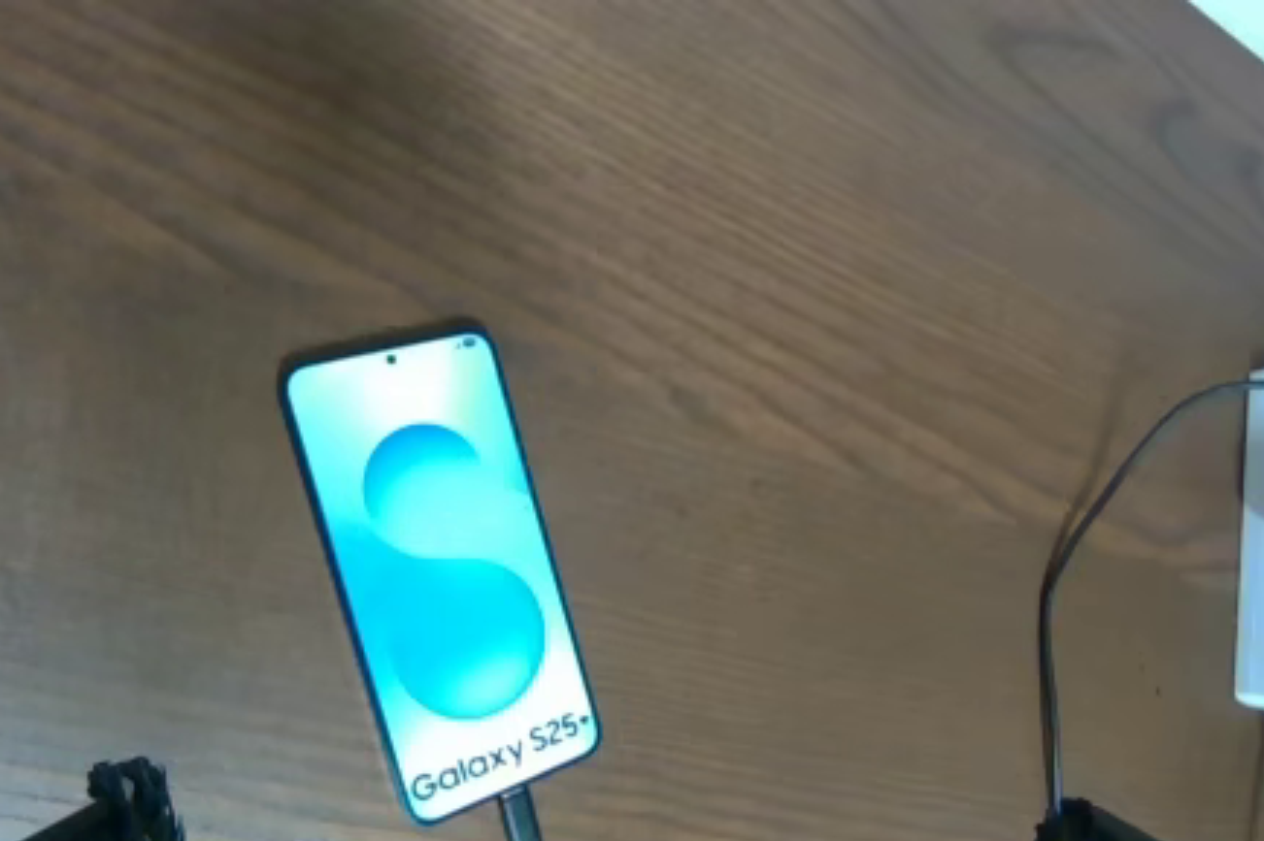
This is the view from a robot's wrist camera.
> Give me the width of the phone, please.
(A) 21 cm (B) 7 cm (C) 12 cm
B
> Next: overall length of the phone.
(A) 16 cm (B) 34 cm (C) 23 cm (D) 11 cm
A
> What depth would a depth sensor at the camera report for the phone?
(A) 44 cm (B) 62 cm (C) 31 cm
C
